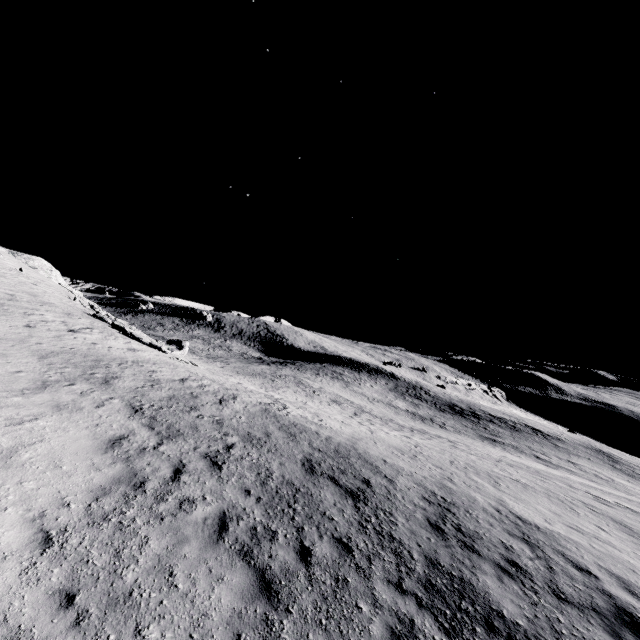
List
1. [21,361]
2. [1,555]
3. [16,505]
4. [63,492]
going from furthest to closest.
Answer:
[21,361]
[63,492]
[16,505]
[1,555]

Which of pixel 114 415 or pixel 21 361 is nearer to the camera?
pixel 114 415

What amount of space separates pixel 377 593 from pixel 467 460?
13786mm

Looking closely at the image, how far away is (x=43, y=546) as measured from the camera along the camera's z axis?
215 inches

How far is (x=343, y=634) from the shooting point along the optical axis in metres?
5.36

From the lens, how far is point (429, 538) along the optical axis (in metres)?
8.30

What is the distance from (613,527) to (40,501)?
18191 mm

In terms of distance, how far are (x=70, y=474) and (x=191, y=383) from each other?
8.93 m

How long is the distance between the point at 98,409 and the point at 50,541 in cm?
545

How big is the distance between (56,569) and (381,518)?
7031 mm

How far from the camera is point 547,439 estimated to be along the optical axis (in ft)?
169

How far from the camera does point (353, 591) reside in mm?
6219

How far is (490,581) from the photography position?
723cm

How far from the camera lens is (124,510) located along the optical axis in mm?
6742

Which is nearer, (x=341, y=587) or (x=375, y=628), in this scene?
(x=375, y=628)

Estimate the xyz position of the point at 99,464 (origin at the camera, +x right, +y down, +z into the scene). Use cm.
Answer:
(-544, 357, 790)

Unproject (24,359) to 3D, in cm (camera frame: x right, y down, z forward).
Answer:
(-1099, 147, 1191)

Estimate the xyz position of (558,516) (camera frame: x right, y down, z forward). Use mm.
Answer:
(8746, 7206, 11734)

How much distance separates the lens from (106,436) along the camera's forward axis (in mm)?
9102

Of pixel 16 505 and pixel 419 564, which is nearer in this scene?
pixel 16 505

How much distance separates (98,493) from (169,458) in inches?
82.5

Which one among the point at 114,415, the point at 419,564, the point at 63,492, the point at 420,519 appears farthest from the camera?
the point at 114,415

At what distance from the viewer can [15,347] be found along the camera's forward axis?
12.6 m
